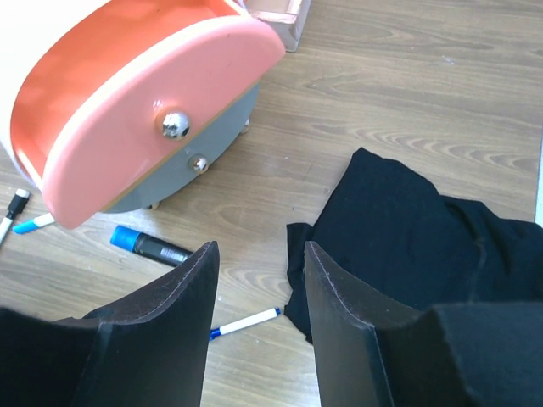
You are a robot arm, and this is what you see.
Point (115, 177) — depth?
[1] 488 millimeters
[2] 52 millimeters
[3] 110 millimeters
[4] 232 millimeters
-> [4] 232 millimeters
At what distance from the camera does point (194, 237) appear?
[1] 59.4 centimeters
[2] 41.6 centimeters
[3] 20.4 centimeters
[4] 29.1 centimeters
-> [2] 41.6 centimeters
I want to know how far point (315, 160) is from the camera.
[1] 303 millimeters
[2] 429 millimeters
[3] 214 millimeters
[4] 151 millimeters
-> [2] 429 millimeters
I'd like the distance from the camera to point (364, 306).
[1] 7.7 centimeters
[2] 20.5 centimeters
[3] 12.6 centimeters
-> [1] 7.7 centimeters
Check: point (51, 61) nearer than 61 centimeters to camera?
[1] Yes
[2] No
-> [1] Yes
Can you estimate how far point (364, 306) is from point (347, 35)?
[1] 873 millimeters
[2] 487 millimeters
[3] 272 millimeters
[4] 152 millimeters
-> [2] 487 millimeters
